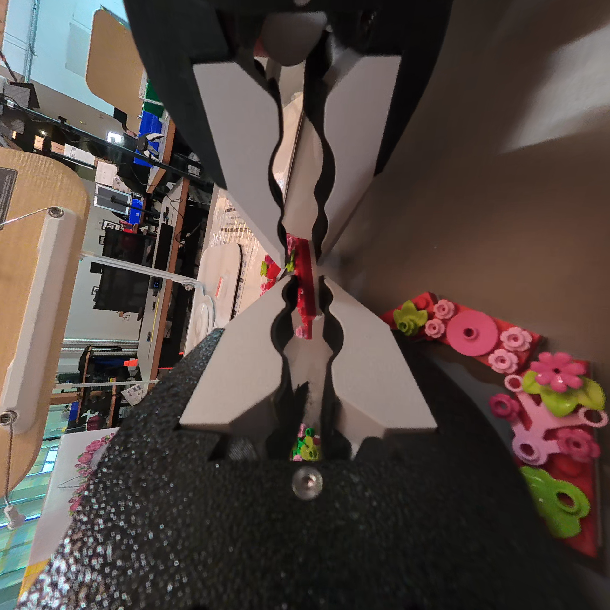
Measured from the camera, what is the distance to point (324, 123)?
95mm

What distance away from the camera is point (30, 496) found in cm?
463.0

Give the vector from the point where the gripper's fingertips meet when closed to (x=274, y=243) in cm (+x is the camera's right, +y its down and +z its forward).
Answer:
(-1.6, -1.7, -1.8)

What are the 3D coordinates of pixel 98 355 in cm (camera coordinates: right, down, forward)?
(-398.6, 98.2, 492.9)

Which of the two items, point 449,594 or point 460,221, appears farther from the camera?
point 460,221

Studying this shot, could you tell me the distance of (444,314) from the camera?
98mm

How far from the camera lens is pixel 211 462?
5.7cm

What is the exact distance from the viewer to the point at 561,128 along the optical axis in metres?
0.089

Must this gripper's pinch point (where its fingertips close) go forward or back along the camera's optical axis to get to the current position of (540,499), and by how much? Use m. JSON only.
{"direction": "back", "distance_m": 0.082}

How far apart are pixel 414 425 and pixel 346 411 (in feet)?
0.056

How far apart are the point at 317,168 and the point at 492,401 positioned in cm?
18.8

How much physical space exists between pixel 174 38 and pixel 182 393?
0.326ft

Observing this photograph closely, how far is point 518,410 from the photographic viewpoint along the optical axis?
76mm

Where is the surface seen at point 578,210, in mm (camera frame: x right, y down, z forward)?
(88, -31, 83)

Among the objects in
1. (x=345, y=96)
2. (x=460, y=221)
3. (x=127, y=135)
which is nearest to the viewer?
(x=345, y=96)

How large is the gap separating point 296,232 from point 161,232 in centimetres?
141.9

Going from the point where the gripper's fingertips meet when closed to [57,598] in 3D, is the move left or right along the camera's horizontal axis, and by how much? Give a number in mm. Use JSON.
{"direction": "left", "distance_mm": 38}

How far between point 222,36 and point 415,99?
0.067 meters

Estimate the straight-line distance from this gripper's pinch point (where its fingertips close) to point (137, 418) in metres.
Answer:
0.107

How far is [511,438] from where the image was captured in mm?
87

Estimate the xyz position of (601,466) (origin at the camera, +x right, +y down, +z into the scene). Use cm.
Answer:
(8.3, 4.5, 7.2)

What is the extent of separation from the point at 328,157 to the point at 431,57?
0.044 metres

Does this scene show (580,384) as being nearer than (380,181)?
Yes

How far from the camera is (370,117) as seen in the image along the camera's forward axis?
0.095 meters

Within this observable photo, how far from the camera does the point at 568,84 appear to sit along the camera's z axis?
0.089m

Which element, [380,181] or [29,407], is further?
[29,407]

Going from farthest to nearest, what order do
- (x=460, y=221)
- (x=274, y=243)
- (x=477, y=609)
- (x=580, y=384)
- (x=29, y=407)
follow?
(x=29, y=407) > (x=274, y=243) > (x=460, y=221) > (x=580, y=384) > (x=477, y=609)
